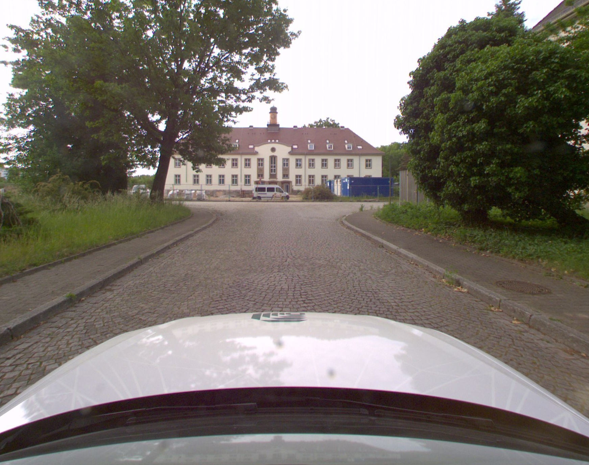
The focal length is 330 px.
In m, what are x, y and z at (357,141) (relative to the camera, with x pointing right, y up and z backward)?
(14.93, 21.63, -77.46)

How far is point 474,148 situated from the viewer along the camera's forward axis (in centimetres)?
818

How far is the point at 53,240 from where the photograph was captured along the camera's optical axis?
7.33m

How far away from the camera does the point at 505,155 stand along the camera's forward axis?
7949 millimetres

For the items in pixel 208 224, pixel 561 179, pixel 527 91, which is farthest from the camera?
pixel 208 224

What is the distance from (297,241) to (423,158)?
490 centimetres

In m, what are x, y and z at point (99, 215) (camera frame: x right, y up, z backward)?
(-6.16, 0.51, -9.96)

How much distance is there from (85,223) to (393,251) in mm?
8735

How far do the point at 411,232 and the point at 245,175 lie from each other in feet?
215

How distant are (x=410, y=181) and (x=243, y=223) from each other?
1158cm

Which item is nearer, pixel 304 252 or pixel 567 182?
pixel 304 252

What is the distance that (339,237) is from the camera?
10727mm

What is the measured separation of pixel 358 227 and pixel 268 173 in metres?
62.8

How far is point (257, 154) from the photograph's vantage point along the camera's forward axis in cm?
7320

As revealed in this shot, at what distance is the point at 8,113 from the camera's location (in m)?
24.5

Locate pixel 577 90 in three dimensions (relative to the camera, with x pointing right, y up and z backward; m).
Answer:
(6.31, 3.16, -7.41)

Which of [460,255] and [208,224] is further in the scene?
[208,224]

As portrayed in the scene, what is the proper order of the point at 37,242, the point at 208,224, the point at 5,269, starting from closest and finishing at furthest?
the point at 5,269
the point at 37,242
the point at 208,224

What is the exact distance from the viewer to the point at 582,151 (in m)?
10.1

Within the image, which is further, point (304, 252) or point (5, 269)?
point (304, 252)

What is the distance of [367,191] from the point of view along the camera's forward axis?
4484cm

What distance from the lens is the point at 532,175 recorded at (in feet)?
26.3

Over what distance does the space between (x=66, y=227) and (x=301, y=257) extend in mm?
5629
